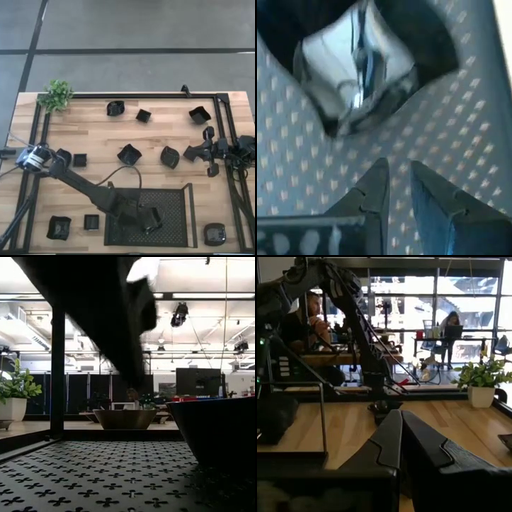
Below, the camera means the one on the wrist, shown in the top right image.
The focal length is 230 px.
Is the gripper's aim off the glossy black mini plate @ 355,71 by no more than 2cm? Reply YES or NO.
NO
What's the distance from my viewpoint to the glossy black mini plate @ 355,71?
roughly 14.7cm
